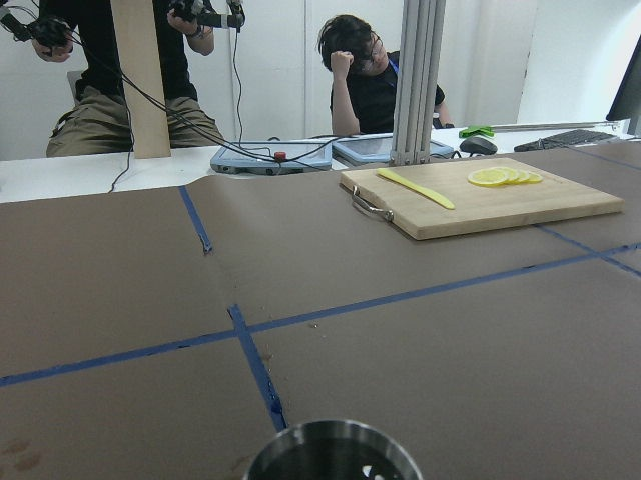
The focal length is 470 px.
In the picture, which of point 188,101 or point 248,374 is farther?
point 188,101

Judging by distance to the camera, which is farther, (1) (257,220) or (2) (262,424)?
(1) (257,220)

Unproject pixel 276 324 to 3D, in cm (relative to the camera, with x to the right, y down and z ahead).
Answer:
(-3.7, 6.8, 38.9)

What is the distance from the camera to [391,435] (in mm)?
284

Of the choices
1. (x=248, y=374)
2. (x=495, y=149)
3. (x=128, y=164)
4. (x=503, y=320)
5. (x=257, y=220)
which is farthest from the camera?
(x=495, y=149)

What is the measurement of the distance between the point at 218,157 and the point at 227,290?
30.50 inches

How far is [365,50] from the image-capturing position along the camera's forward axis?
1.82 metres

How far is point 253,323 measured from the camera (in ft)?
1.28

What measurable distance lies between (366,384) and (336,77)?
1.63m

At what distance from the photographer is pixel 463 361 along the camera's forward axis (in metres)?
0.35

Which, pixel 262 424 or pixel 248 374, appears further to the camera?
pixel 248 374

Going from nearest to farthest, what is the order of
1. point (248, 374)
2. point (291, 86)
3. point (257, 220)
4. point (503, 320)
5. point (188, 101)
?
point (248, 374)
point (503, 320)
point (257, 220)
point (188, 101)
point (291, 86)

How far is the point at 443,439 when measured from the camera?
0.28m

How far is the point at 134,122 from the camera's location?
1.20 metres

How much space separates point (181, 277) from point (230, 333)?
0.367 feet

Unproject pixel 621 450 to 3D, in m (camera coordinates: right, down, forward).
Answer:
(0.179, 0.124, 0.276)

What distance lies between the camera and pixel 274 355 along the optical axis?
35.2cm

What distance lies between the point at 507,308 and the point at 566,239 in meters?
0.20

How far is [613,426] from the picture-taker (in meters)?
0.29

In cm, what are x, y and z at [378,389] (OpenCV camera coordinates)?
(3.9, 10.1, 32.0)

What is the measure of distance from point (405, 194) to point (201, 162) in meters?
0.73

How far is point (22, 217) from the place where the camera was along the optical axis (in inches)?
23.36

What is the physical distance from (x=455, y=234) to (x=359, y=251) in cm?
12.4
